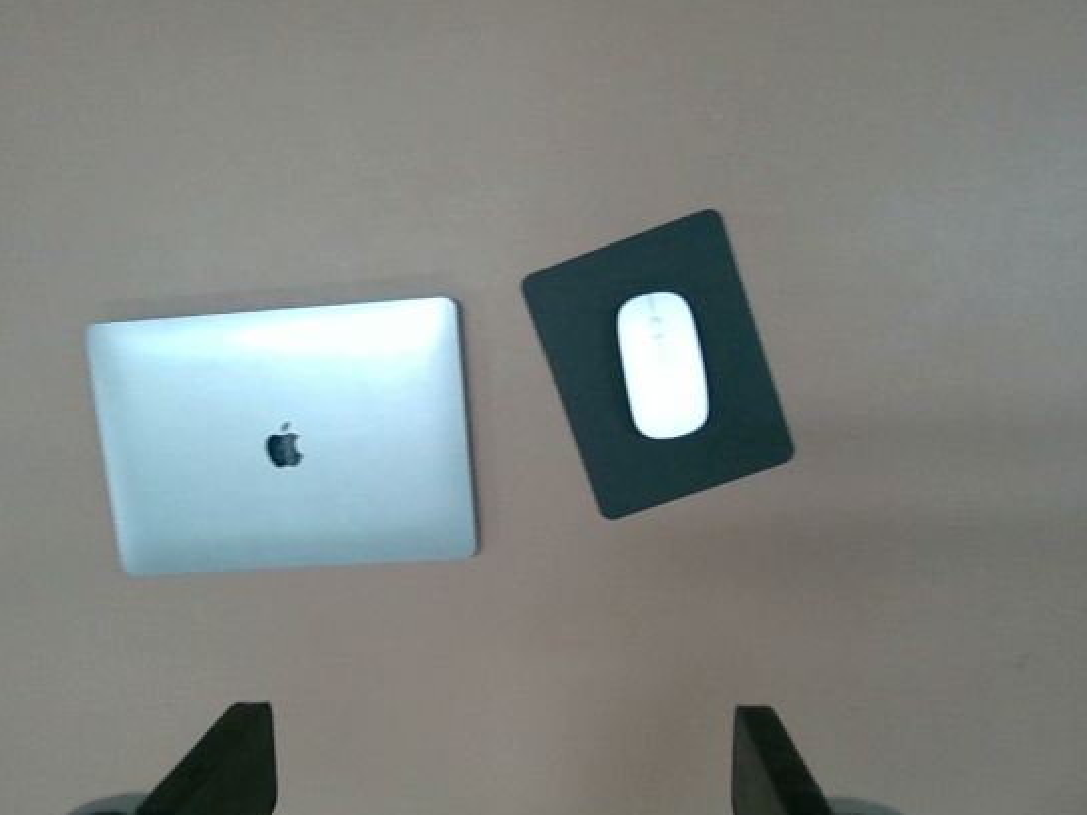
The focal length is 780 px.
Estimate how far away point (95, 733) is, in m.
0.69
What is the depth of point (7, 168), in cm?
61.9
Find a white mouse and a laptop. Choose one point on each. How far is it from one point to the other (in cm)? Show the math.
White mouse: pixel (659, 347), depth ≈ 58.6 cm
Laptop: pixel (284, 437), depth ≈ 63.3 cm
Offset in the image plane ≈ 30.5 cm
Depth offset = 63.3 − 58.6 = 4.7 cm
Distance = √(offset in the image plane² + depth offset²) = √(30.5² + 4.7²) = 30.9 cm
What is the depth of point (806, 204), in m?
0.60
